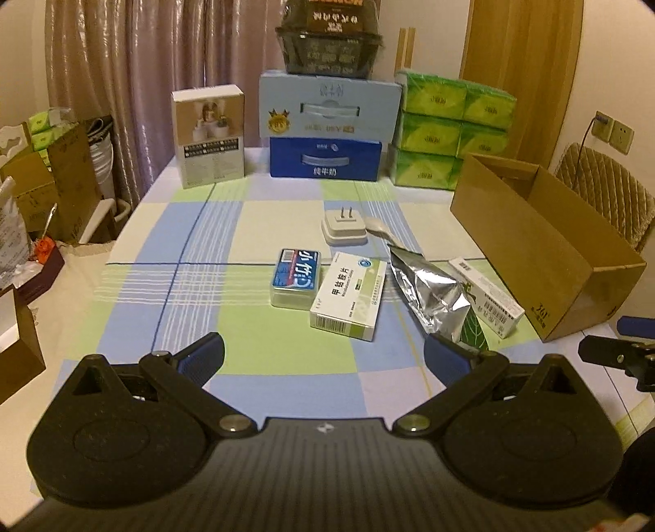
Q: What's the distance to the surface at (x=372, y=188) from the camera position? Report lengths in metres. No need to be exact.
A: 0.61 metres
Q: Going by depth from the camera, is the surface at (x=304, y=67) the nearer one relative to the surface at (x=279, y=412)?
A: No
Q: From the camera, how far is the surface at (x=327, y=501)? Report lengths in metres. No need to be exact.
A: 0.04 metres
